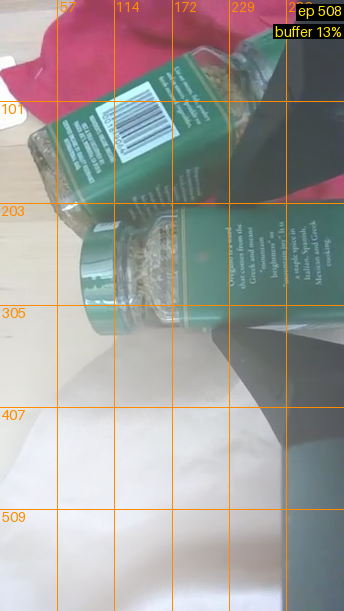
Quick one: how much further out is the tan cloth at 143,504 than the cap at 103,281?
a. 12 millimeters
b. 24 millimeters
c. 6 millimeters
b
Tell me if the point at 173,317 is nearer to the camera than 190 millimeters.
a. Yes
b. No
a
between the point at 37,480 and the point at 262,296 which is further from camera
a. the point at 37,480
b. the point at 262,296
a
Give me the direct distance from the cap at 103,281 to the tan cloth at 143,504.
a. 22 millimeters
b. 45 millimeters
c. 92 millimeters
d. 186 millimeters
c
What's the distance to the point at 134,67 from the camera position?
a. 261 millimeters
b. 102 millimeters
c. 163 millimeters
c
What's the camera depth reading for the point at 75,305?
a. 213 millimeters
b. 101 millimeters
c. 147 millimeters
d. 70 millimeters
c
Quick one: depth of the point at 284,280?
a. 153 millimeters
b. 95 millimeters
b
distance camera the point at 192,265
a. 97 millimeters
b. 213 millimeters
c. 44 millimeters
a
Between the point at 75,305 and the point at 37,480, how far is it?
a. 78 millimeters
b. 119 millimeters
a
